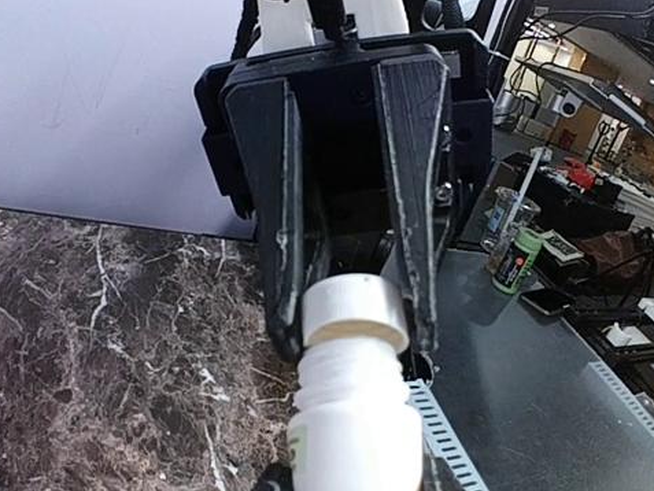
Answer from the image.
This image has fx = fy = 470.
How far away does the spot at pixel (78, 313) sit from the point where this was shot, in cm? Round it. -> 43 cm
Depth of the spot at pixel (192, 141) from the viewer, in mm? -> 627 mm
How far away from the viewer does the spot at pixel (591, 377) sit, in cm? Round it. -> 61 cm
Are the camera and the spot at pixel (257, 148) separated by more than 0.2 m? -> no
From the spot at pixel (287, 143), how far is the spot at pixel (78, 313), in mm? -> 396 mm
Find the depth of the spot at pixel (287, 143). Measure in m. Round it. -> 0.13 m
